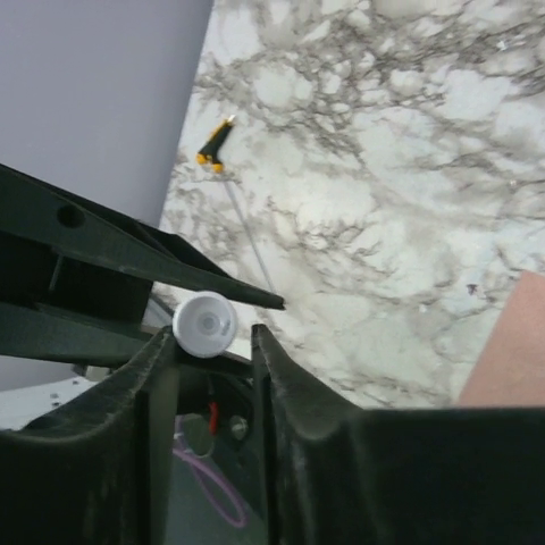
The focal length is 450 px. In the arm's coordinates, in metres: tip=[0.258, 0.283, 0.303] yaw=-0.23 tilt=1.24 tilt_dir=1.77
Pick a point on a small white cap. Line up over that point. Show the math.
Small white cap: pixel (204, 324)
Where the gripper would land: (530, 338)
Offset right in the image ≈ 0.010 m, ignoring height (the point only appears left of the landing spot because of the viewpoint)
Offset up in the image ≈ 0.002 m
Image right, in the arm's axes = (cos(yaw), sin(yaw)) = (cos(-0.23), sin(-0.23)) = (0.974, -0.228)
Image up, in the arm's axes = (-sin(yaw), cos(yaw)) = (0.228, 0.974)
Move = offset right × image right + offset up × image up = 0.010 × (0.974, -0.228) + 0.002 × (0.228, 0.974) = (0.010, 0.000) m
Target = tip + move = (0.258, 0.283) + (0.010, 0.000) = (0.268, 0.283) m
Length of the move = √(0.010² + 0.000²) = 0.010 m
Already lined up (within 0.02 m)? 0.010 < 0.02, so yes
